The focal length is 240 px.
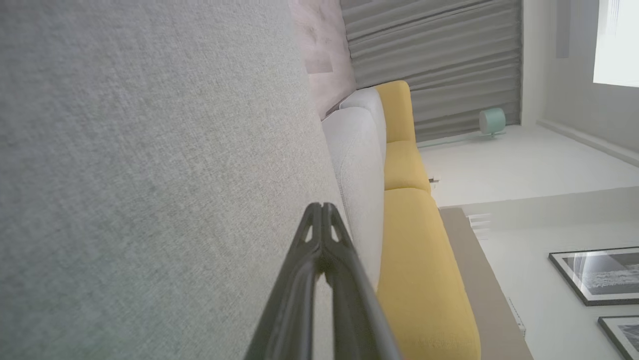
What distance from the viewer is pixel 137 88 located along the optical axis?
4.87 inches

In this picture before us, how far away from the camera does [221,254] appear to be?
16.2 cm

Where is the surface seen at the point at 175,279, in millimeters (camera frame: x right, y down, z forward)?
(-79, 49, 133)

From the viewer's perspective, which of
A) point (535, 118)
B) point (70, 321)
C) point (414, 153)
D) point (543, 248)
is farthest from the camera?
point (535, 118)

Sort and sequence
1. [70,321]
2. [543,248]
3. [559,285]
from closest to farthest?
1. [70,321]
2. [559,285]
3. [543,248]

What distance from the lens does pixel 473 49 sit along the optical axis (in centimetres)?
299.6

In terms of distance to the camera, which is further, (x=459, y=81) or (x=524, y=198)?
(x=459, y=81)

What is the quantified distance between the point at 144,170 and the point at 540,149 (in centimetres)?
332.8

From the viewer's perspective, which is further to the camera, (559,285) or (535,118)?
(535,118)

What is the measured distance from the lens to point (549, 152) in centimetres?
233.7

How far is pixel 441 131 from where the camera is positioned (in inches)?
139.26

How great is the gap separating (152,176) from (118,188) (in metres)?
0.02

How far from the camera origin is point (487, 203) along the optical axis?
1.84 meters

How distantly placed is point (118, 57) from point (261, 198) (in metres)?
0.13

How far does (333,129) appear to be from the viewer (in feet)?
3.20

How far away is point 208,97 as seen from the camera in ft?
0.55

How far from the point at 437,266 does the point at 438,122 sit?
10.016 feet

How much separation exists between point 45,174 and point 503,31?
4.09 metres

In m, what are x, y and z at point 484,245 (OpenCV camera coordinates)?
(1.265, 0.413, 1.844)

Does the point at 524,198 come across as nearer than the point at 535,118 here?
Yes

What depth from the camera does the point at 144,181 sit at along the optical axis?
0.403 feet

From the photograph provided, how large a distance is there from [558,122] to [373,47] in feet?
8.19

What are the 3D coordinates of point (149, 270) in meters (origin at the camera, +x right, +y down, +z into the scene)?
(-0.086, 0.040, 0.121)
